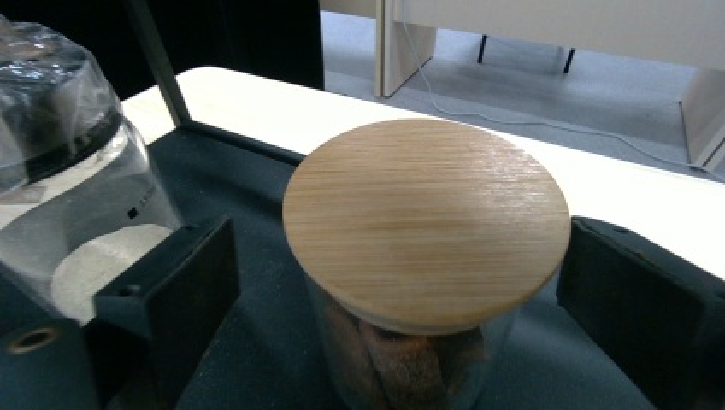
If the hand sits mid-frame, which side of it, left or right, has less room to spare because of the jar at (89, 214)?
=> left
If someone meant to list the wooden lid and the jar from left to right but mistakenly went right to left, which would they name first, the wooden lid or the jar?
=> the wooden lid
